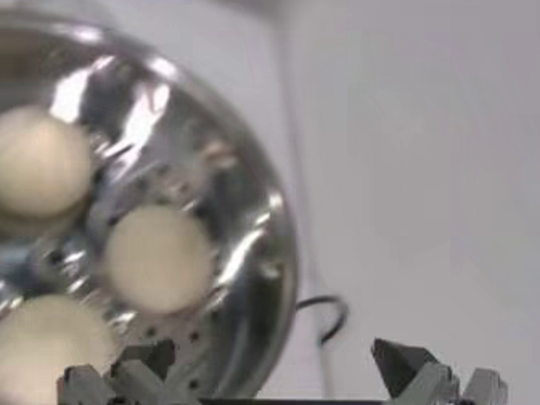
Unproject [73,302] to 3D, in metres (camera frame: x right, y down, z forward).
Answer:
(-0.114, 0.058, 0.297)

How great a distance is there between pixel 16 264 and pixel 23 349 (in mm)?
81

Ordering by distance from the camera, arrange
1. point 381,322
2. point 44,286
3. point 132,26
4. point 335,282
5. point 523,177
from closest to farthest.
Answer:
1. point 44,286
2. point 523,177
3. point 381,322
4. point 335,282
5. point 132,26

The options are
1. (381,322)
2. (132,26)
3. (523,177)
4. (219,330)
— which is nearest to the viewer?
(219,330)

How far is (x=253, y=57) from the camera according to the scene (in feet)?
2.701

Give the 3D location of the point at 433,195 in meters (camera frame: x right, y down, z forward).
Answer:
(0.152, -0.006, 0.497)

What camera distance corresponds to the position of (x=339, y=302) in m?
0.601

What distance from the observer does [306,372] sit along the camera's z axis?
1.858 ft

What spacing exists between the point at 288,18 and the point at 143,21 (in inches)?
10.15

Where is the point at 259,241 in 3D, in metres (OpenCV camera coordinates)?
(-0.008, 0.028, 0.373)

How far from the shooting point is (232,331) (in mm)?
366

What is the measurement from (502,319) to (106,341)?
0.291 metres

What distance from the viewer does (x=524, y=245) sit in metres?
0.398

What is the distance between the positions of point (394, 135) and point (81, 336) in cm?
39.9

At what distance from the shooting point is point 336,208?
2.121 feet

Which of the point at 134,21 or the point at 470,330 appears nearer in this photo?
the point at 470,330

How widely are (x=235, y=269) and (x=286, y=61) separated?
0.546 metres

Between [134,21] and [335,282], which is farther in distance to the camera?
[134,21]

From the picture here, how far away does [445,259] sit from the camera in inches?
18.42

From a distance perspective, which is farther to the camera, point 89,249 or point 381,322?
point 381,322

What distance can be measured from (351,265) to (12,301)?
37.8 centimetres

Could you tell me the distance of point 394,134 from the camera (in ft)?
1.870

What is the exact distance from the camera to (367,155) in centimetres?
61.0
